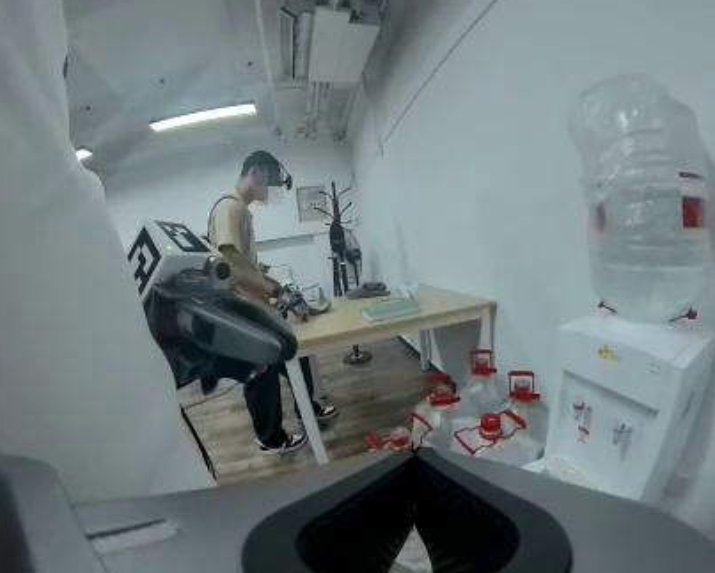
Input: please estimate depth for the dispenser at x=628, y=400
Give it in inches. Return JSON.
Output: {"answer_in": 12.3}
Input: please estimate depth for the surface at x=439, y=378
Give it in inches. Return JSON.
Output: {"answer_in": 39.6}
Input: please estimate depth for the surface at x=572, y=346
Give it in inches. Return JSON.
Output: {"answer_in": 17.8}
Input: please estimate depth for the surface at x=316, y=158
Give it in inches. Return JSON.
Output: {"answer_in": 167.7}
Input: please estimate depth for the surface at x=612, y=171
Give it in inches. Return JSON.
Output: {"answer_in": 13.7}
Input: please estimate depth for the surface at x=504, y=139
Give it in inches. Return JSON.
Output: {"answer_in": 37.8}
